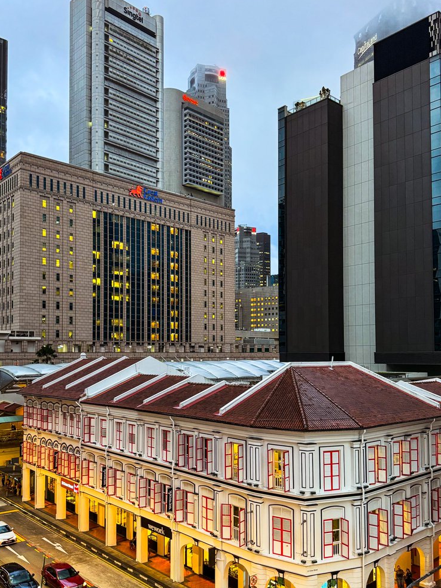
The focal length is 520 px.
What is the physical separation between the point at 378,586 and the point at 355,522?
9193 mm

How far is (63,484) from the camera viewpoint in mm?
52935

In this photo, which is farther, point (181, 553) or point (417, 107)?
point (417, 107)

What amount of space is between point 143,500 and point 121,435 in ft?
20.1

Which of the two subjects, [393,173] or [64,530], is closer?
[64,530]

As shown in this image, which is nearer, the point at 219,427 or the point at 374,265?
the point at 219,427

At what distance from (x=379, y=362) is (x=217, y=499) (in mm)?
49216

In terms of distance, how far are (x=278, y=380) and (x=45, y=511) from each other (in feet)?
117

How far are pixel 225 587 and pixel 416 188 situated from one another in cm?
6032

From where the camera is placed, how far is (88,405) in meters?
49.6

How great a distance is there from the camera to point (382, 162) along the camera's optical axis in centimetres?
8045

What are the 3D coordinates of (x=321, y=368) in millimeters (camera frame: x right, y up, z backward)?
(7677, -5669, -39927)

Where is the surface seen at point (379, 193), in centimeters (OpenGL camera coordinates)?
(2406, 1516, -8044)

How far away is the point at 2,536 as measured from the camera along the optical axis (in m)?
46.5

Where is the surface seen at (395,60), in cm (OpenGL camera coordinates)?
(2618, 3496, -8036)

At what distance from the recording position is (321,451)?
1250 inches

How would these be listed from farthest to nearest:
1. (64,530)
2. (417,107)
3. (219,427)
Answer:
1. (417,107)
2. (64,530)
3. (219,427)

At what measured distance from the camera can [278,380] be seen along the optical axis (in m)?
37.5

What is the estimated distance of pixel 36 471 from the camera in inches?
2288

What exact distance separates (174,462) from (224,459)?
18.5ft

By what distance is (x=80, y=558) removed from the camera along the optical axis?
142ft

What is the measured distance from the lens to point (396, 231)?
77756 millimetres

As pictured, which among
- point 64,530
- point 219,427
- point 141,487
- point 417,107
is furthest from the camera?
point 417,107
